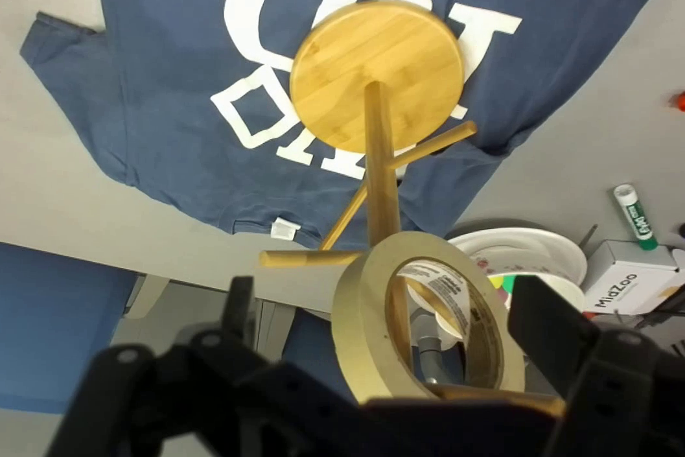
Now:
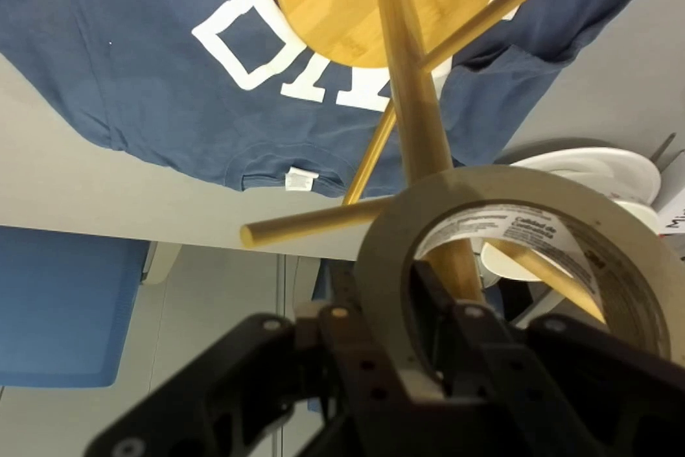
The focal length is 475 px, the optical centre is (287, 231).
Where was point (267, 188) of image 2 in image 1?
[255, 234]
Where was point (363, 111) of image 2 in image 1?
[343, 176]
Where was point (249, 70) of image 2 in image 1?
[252, 133]
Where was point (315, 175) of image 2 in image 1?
[297, 227]
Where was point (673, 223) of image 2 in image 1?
[600, 303]
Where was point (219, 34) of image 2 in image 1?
[232, 102]
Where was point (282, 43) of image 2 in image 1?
[282, 114]
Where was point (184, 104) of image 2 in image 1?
[194, 153]
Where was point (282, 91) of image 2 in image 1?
[278, 153]
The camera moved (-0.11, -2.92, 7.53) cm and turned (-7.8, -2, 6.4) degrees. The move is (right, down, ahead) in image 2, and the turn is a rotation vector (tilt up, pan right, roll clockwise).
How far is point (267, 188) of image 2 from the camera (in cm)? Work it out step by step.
Same point in image 1: (255, 234)
Lens distortion: small
With the camera's turn undone = (255, 234) rotated by (7.8, 2, -6.4) degrees = (268, 172)
Disparity in y = 172 - 188 = -16 px
Pixels from centre = 172 - 231 = -59 px
Depth = (focal length * move down - pixels from centre * move ahead) / disparity = (475 * (-2.92) - (-59) * 7.53) / (-16) = (-1387 - (-444.27)) / (-16) = -942.73 / (-16) = 58.9 cm
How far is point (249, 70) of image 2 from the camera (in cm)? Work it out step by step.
Same point in image 1: (252, 133)
Lens distortion: small
With the camera's turn undone = (252, 133) rotated by (7.8, 2, -6.4) degrees = (253, 67)
Disparity in x = 253 - 249 = 4 px, too small to triangulate
Depth: about 43.1 cm
